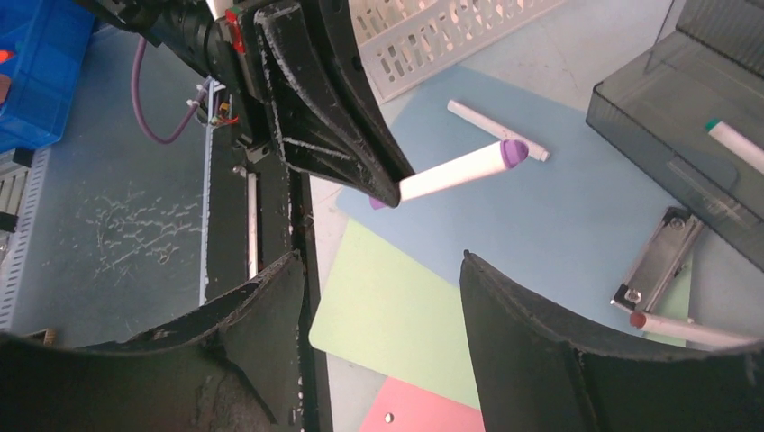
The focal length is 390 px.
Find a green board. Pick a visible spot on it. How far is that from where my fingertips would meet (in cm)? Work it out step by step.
Where the fingertips would meet: at (381, 260), depth ≈ 14.9 cm
Green board: at (388, 323), depth ≈ 37.0 cm
Forward = object depth - fingertip depth = 37.0 - 14.9 = 22.1 cm
Right of the fingertips ≈ 0.5 cm
Down from the fingertips ≈ 8.5 cm
Distance = sqrt(forward^2 + right^2 + down^2) = sqrt(22.1^2 + 0.5^2 + 8.5^2) = 23.7 cm
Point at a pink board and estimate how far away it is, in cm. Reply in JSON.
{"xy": [409, 409], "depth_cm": 33.9}
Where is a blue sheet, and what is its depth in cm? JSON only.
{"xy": [558, 218], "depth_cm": 35.3}
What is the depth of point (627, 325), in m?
0.301
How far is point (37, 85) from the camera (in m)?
0.625
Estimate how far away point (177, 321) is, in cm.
8.5
